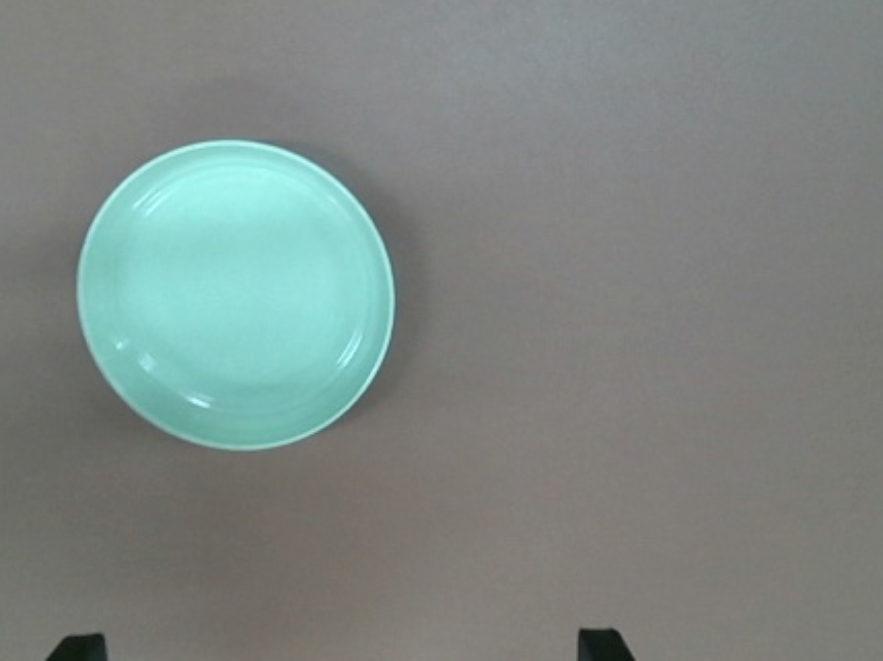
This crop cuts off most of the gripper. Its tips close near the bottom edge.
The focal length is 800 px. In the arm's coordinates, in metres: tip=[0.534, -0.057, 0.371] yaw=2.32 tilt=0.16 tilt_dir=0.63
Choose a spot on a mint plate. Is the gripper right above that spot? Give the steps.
Mint plate: at (237, 295)
Going straight down, the gripper lands at: (382, 299)
Gap right in the image: about -0.094 m
Gap up in the image: about 0.000 m
Image right, in the arm's axes = (cos(yaw), sin(yaw)) = (cos(2.32), sin(2.32)) = (-0.681, 0.732)
Image up, in the arm's axes = (-sin(yaw), cos(yaw)) = (-0.732, -0.681)
Move = gap right * image right + gap up * image up = -0.094 * (-0.681, 0.732) + 0.000 * (-0.732, -0.681) = (0.064, -0.069) m
Goal = tip + move = (0.534, -0.057) + (0.064, -0.069) = (0.598, -0.126) m
Length of the move = sqrt(0.064^2 + (-0.069)^2) = 0.094 m
Lined up (within 0.02 m)? 0.094 >= 0.02, so no
